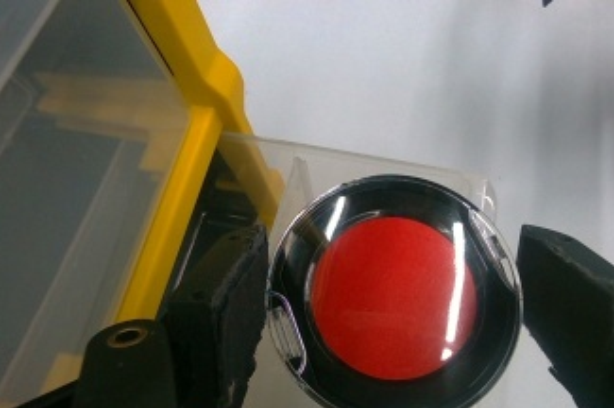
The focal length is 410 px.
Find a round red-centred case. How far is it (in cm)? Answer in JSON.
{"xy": [393, 297], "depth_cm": 8.9}
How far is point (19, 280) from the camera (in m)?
0.090
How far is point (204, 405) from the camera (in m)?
0.068
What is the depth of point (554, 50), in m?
0.311
